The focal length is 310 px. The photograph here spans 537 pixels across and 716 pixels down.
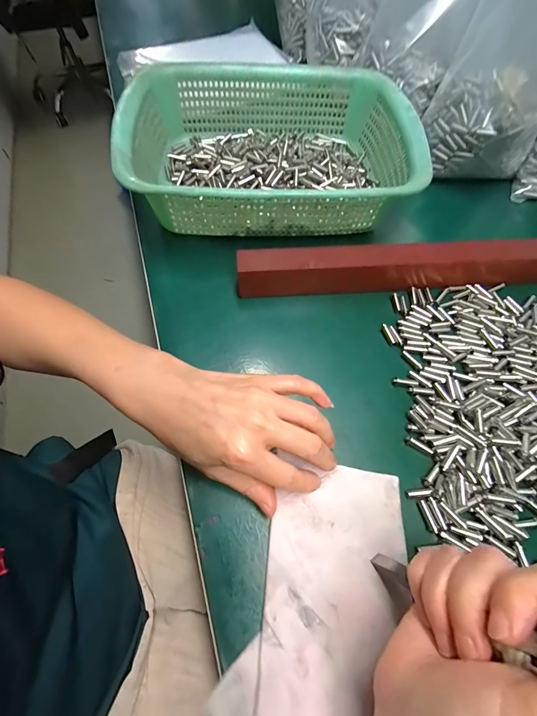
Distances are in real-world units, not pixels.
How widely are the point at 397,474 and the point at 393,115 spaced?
377 mm

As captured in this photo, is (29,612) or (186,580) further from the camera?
(186,580)

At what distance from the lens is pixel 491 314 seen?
296 mm

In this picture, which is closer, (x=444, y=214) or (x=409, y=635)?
(x=409, y=635)

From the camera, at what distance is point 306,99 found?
1.259ft

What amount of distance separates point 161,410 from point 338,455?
0.134 meters

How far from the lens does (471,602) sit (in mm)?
135

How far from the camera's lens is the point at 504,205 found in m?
0.425

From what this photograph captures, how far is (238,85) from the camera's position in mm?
368

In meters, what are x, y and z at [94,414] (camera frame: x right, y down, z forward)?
(-0.250, 0.081, 0.448)

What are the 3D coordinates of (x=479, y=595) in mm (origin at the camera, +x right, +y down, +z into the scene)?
(91, 103, 135)

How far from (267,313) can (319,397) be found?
0.370 feet

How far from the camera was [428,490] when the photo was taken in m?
0.225

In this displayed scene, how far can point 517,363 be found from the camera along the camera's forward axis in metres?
0.274

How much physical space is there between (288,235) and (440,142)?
21.7 centimetres

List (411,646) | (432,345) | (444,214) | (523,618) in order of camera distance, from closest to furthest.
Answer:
(523,618) < (411,646) < (432,345) < (444,214)

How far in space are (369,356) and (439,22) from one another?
16.37 inches

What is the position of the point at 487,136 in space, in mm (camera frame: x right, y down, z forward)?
(237, -239, 336)

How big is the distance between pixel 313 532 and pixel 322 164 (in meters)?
0.359

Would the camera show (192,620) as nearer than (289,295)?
No

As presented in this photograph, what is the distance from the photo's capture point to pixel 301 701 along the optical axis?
6.80 inches

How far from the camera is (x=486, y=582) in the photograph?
5.37 inches

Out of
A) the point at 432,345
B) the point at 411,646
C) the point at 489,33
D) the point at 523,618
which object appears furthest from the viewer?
the point at 489,33
